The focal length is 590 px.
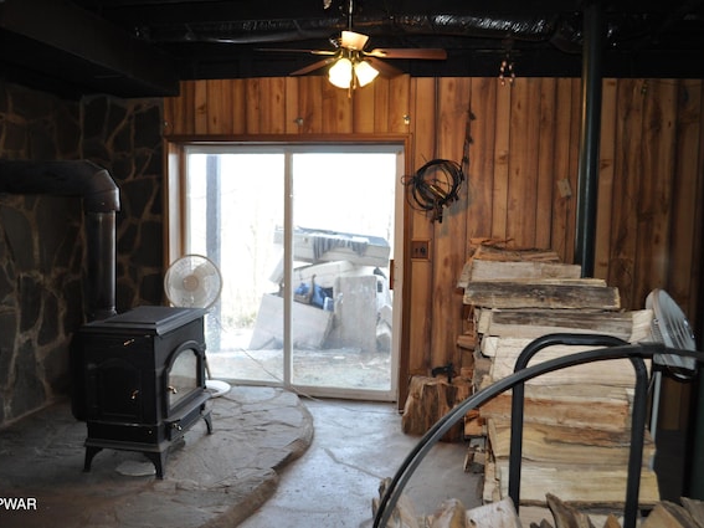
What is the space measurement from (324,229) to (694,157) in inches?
118

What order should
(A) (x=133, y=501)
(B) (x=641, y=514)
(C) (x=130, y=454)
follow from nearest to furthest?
(B) (x=641, y=514), (A) (x=133, y=501), (C) (x=130, y=454)

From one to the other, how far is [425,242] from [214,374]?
7.55ft

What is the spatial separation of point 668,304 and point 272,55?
141 inches

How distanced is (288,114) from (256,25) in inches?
33.9

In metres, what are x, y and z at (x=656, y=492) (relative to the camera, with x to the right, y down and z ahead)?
(1.11, 0.84, 2.17)

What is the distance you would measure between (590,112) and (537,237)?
1210 mm

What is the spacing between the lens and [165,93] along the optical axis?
4.88m

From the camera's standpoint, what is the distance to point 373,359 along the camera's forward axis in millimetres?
5164

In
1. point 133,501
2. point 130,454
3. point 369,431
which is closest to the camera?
point 133,501

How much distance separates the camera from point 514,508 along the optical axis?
1.68m

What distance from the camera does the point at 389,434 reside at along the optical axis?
14.6 feet

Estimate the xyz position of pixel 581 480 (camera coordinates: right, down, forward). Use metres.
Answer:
(0.84, 0.79, 2.18)

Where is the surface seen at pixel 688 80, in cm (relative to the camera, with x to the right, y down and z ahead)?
(259, -141, 457)

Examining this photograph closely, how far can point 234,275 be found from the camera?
5.30 metres

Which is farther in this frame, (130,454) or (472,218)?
(472,218)

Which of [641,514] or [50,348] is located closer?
[641,514]

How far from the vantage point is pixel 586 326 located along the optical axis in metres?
2.44

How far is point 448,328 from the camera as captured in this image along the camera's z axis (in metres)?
4.86

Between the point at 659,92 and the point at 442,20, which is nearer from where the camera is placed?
the point at 442,20

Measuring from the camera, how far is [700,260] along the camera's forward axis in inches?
183

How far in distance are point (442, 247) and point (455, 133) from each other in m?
0.92

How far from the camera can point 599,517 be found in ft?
6.92
